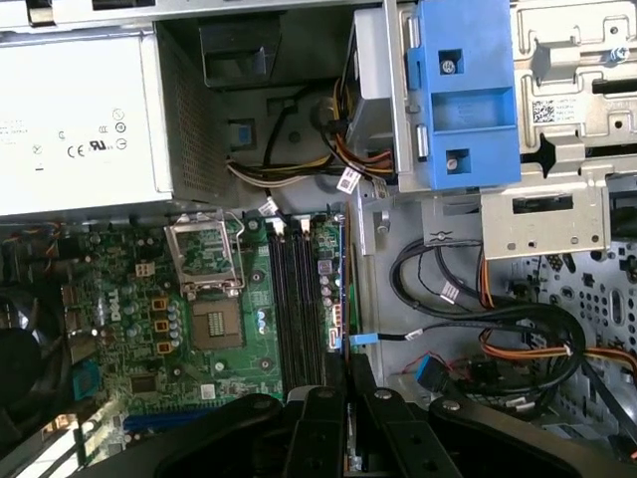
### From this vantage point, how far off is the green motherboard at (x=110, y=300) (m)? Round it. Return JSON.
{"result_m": 0.33}

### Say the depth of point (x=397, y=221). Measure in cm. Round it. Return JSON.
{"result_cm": 34}

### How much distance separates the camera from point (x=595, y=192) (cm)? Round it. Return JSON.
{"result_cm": 18}

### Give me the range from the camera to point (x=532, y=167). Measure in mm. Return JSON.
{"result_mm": 181}

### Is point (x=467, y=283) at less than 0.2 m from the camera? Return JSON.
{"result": false}

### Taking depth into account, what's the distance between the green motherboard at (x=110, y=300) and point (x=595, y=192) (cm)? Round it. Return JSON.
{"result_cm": 34}

